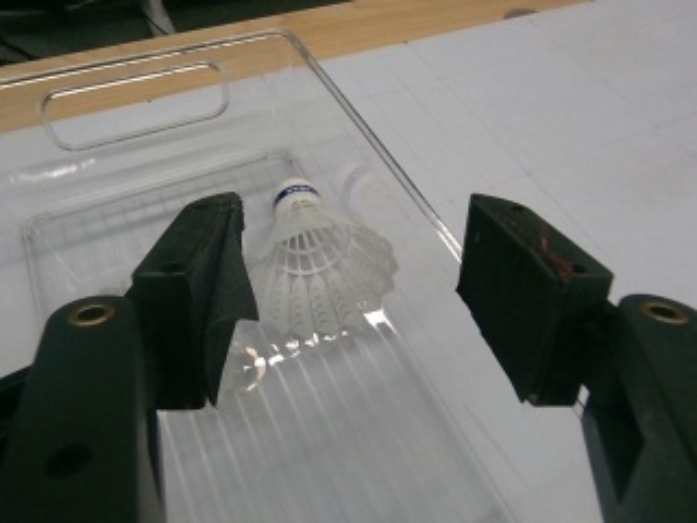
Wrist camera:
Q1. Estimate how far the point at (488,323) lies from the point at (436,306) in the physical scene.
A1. 140 millimetres.

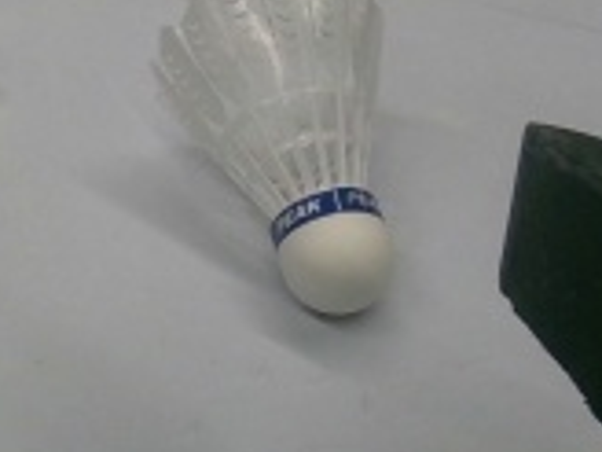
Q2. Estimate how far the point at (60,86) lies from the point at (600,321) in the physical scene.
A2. 203 millimetres.

